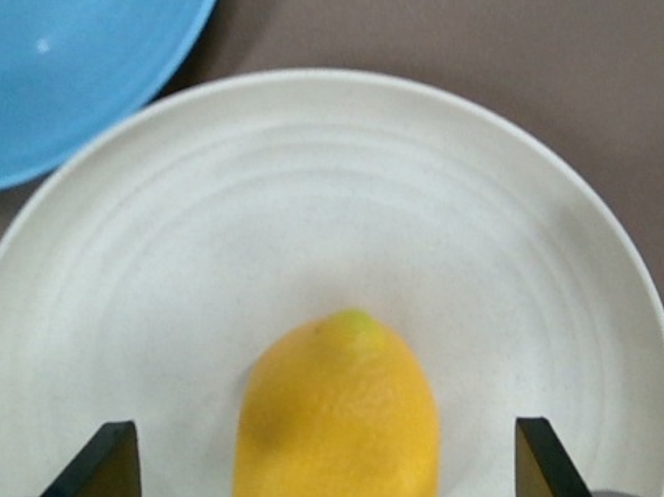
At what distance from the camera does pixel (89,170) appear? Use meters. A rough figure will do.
0.19 m

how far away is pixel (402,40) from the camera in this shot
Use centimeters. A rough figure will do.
21 cm

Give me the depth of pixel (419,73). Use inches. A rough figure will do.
8 in

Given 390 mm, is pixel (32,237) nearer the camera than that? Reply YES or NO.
YES

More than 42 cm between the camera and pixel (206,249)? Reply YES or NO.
NO

